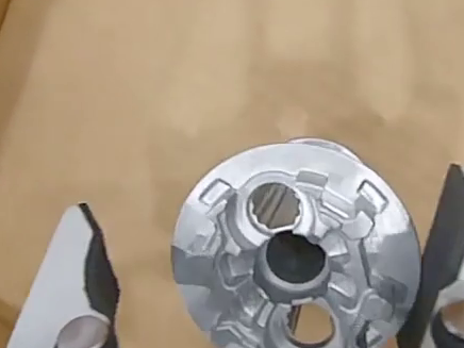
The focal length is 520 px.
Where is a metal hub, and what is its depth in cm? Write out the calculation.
Pixel: (293, 271)
Endpoints: (210, 173), (382, 345)
Span in the image = sqrt((382 - 210)^2 + (345 - 173)^2) = 243 px
Physical span: about 5.3 cm
Depth = focal length * physical span / span in the image = 520 * 5.3 / 243 = 11.3 cm
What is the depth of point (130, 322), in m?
0.194
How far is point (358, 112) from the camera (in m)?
0.162
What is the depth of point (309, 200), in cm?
11.0
